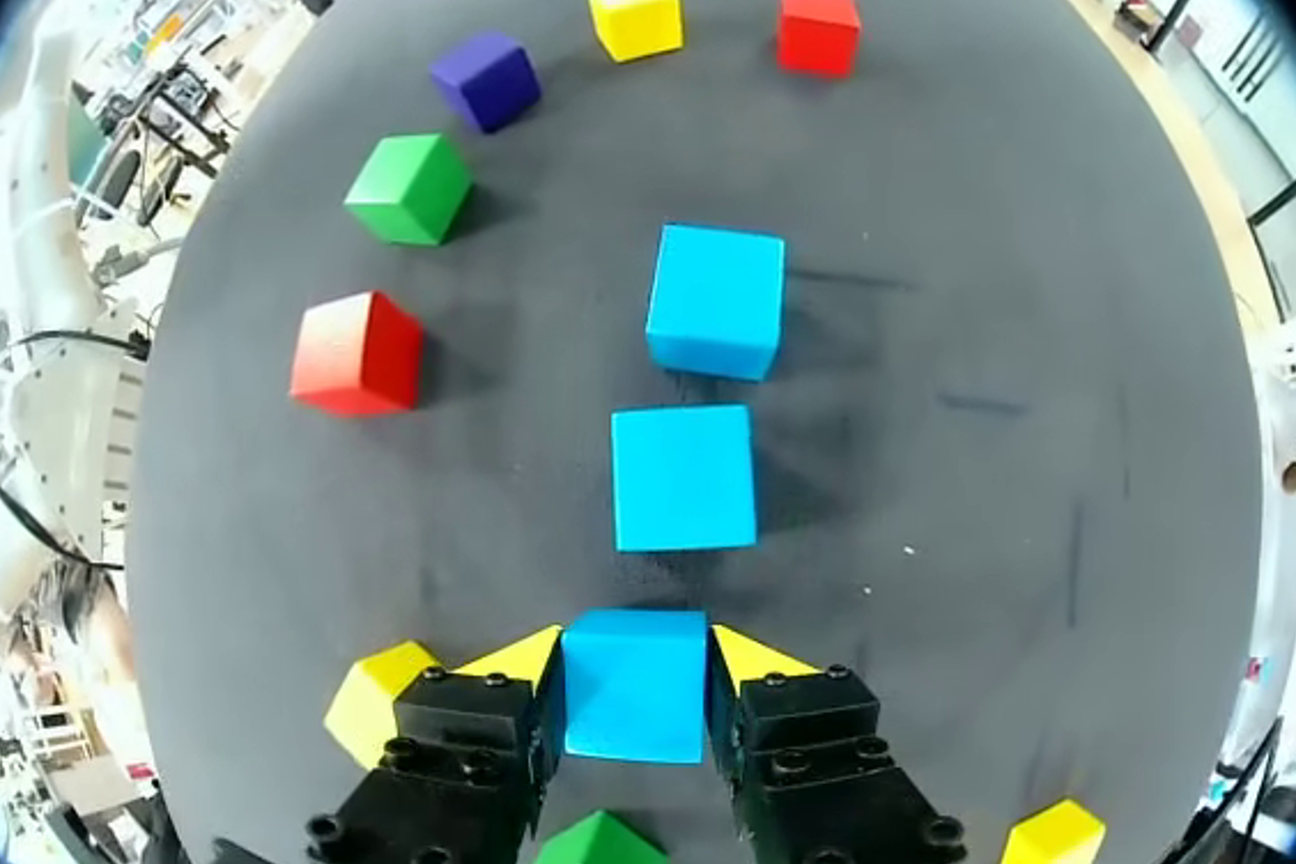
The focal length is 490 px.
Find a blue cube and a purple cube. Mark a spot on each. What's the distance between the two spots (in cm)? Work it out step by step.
Blue cube: at (718, 276), depth ≈ 10.7 cm
Purple cube: at (483, 76), depth ≈ 12.9 cm
Offset in the image plane ≈ 12.4 cm
Depth offset = 12.9 − 10.7 = 2.2 cm
Total distance = √(offset in the image plane² + depth offset²) = √(12.4² + 2.2²) = 12.6 cm
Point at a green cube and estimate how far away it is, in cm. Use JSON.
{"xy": [412, 187], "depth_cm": 12.3}
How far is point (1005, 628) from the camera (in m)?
0.12
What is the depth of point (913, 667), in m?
0.12
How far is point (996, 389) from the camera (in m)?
0.12
